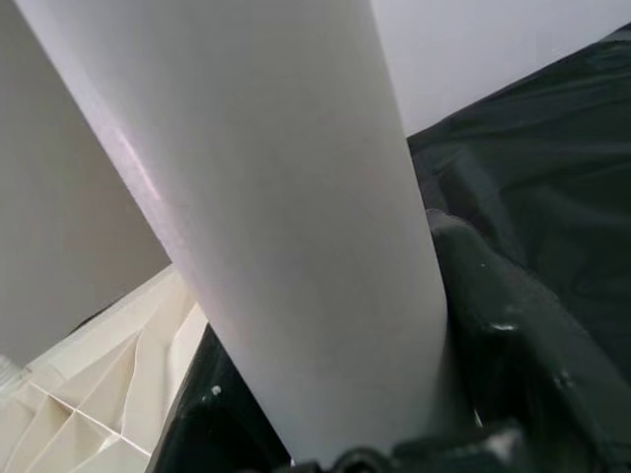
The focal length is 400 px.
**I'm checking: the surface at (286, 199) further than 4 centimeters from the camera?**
Yes.

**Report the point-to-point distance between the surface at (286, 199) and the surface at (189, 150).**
About 1.6 centimeters.

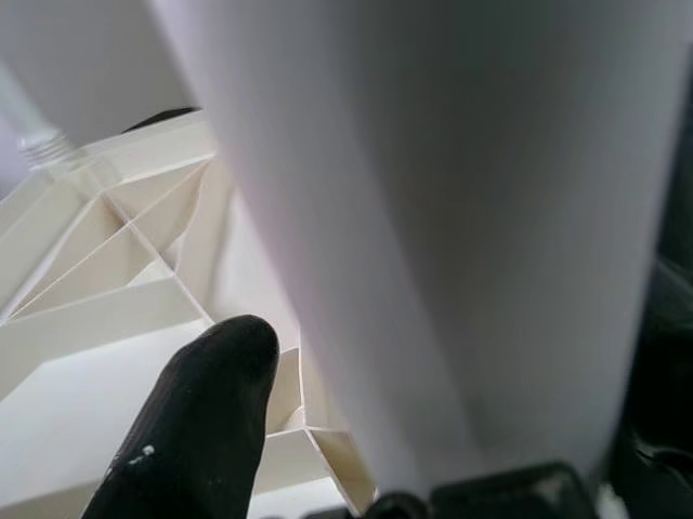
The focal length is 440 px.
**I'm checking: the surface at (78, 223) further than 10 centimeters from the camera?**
Yes.

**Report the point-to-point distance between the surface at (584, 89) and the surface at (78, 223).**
About 30.0 centimeters.

